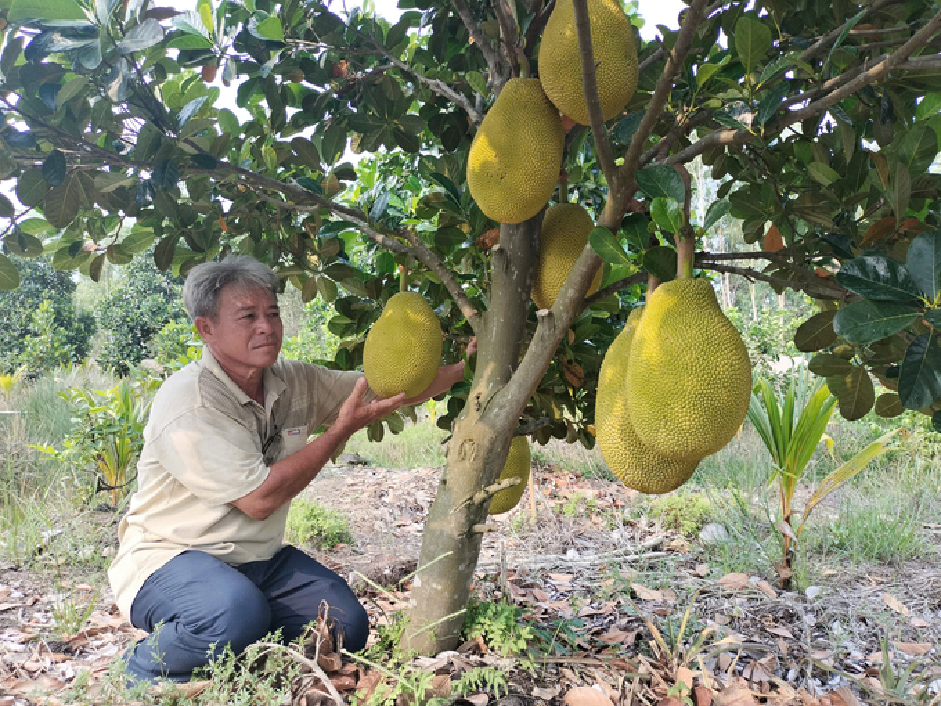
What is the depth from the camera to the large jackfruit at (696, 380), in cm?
83.3
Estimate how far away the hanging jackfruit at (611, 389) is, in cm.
93.8
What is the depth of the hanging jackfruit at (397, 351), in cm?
137.7
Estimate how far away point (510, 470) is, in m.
1.438
